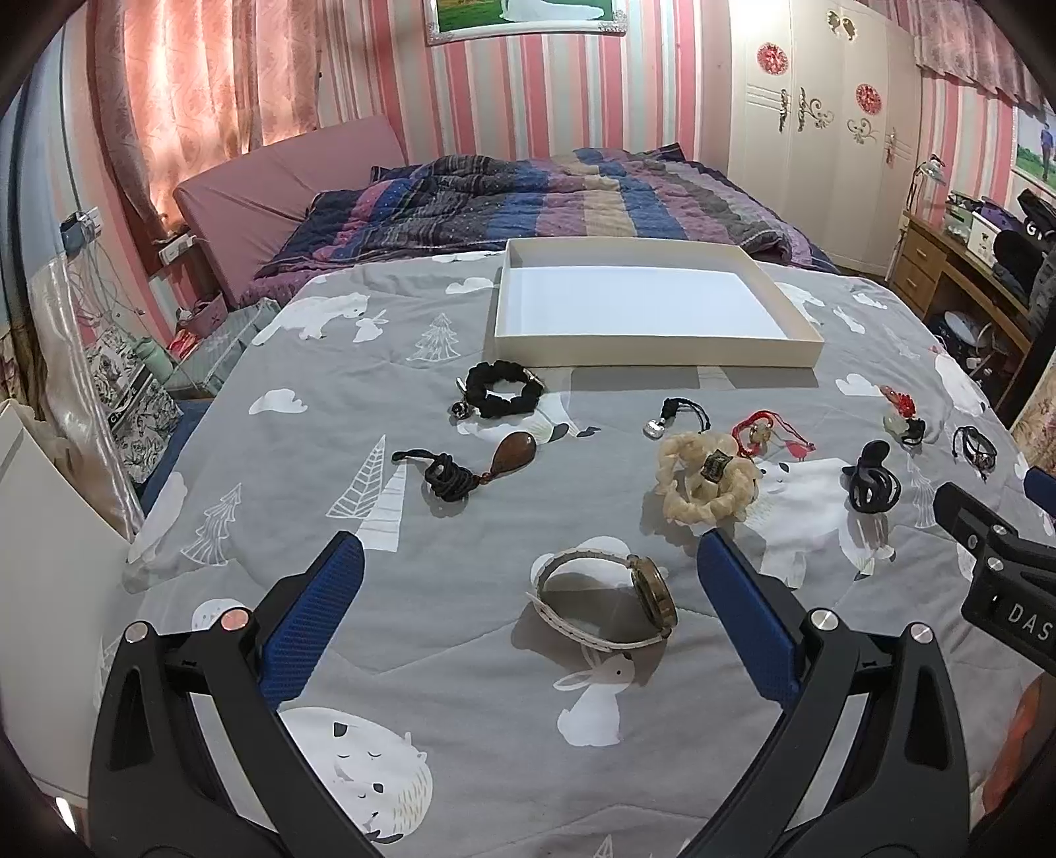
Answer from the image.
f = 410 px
spatial distance the grey printed bedspread at pixel 449,719 to the black scrunchie at pixel 482,377:
26 centimeters
spatial distance the striped quilt at pixel 453,204 to the cream scrunchie at pixel 709,501:
166 centimeters
the black scrunchie at pixel 482,377 breadth:
6 centimeters
estimated depth of the grey printed bedspread at pixel 449,719:
17 centimeters
larger camera distance the cream scrunchie at pixel 709,501 or the striped quilt:
The striped quilt
